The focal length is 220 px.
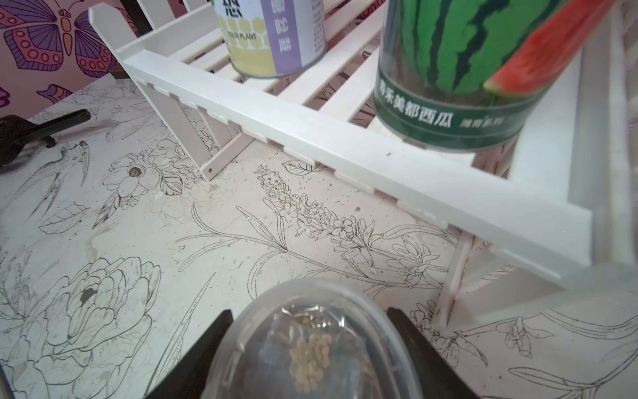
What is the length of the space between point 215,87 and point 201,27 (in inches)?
4.51

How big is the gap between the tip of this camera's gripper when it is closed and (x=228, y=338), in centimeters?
3.4

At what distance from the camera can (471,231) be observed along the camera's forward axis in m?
0.079

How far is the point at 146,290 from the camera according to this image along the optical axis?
221 mm

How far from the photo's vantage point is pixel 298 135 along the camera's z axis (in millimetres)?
105

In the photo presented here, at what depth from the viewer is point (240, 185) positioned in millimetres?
280

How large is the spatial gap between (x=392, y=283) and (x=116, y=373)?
24.3 centimetres

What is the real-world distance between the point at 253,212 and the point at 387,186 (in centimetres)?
19.4

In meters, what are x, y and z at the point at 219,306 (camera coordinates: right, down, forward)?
(-0.086, 0.094, 0.205)

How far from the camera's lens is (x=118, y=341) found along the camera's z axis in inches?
7.82

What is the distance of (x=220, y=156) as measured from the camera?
0.940 feet

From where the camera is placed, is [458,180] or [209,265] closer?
[458,180]

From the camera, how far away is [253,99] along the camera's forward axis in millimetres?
125

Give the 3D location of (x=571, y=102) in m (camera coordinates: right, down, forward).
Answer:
(0.127, -0.042, 0.110)

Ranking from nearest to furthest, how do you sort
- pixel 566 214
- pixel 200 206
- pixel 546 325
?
pixel 566 214, pixel 546 325, pixel 200 206

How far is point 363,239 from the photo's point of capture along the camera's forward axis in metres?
0.224

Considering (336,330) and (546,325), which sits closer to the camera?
(336,330)

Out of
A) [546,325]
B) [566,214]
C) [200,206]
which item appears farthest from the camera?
[200,206]

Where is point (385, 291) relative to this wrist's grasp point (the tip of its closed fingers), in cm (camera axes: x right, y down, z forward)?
(6.3, 2.8, 10.1)

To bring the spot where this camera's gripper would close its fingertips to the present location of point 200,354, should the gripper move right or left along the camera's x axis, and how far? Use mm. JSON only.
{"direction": "left", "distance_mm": 36}

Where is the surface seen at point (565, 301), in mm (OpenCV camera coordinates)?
(86, 34, 77)

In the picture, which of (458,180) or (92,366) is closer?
(458,180)

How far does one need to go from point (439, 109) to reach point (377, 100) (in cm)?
3.5

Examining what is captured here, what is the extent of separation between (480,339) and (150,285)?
0.969ft

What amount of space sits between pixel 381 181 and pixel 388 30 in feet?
0.192

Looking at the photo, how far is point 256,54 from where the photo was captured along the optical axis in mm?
143

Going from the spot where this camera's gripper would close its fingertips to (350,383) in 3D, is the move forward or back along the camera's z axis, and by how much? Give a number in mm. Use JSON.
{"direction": "back", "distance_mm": 21}
